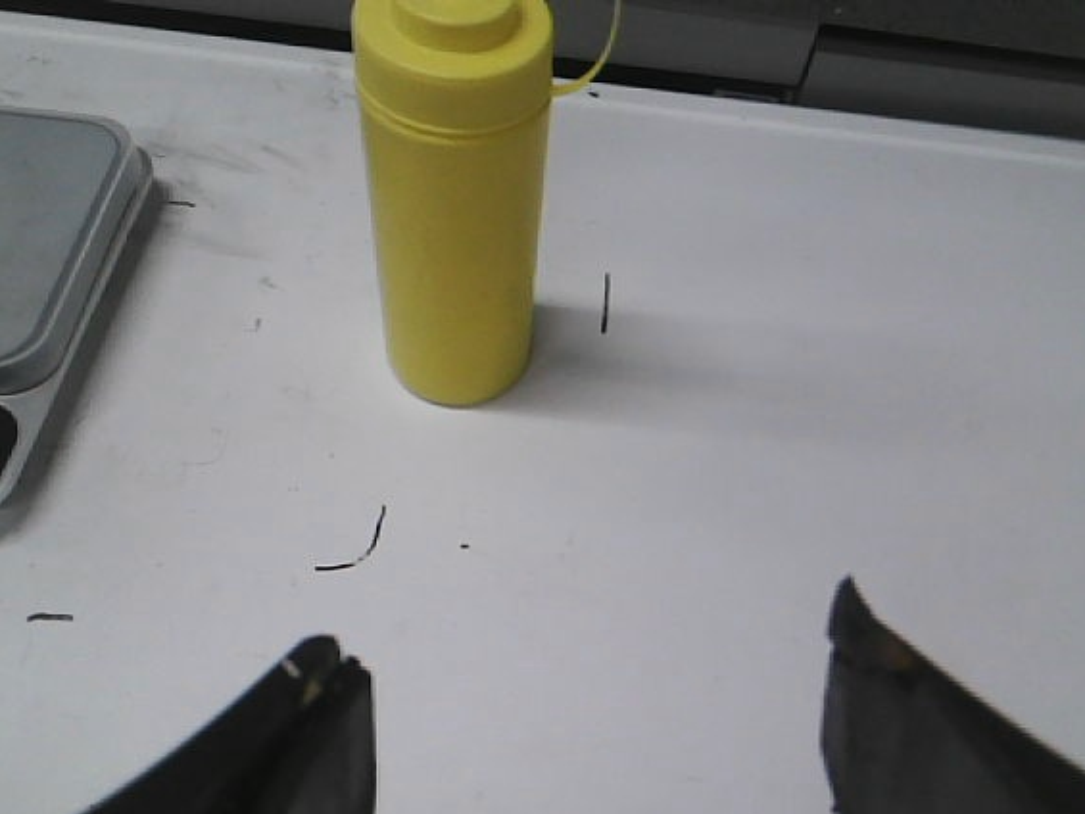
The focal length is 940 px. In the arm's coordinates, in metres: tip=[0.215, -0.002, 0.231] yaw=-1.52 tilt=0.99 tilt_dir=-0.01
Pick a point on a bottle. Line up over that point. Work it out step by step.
Bottle: pixel (450, 214)
Spot straight below the gripper: below the picture
Error right in the picture ≈ -0.035 m
Error up in the picture ≈ 0.199 m
Picture right, in the arm's axes = (cos(yaw), sin(yaw)) = (cos(-1.52), sin(-1.52)) = (0.051, -0.999)
Picture up, in the arm's axes = (-sin(yaw), cos(yaw)) = (0.999, 0.051)
Move = error right × picture right + error up × picture up = -0.035 × (0.051, -0.999) + 0.199 × (0.999, 0.051) = (0.197, 0.045) m
Goal = tip + move = (0.215, -0.002) + (0.197, 0.045) = (0.412, 0.043) m
Length of the move = √(0.197² + 0.045²) = 0.202 m
Already lined up (within 0.02 m)? 0.202 ≥ 0.02, so no
